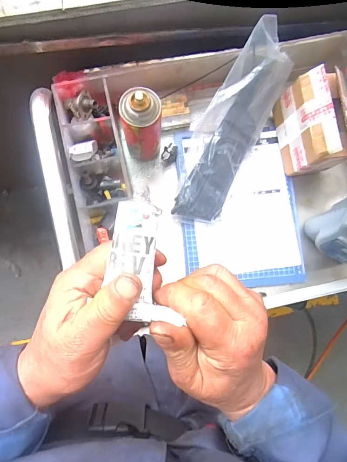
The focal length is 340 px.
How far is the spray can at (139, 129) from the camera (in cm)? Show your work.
Endpoints: (139, 87), (139, 161)
Real span: about 12.4 cm
Span in pixels = 161 - 87 = 74 px
Depth = focal length * real span / span in pixels = 340 * 12.4 / 74 = 57.0 cm
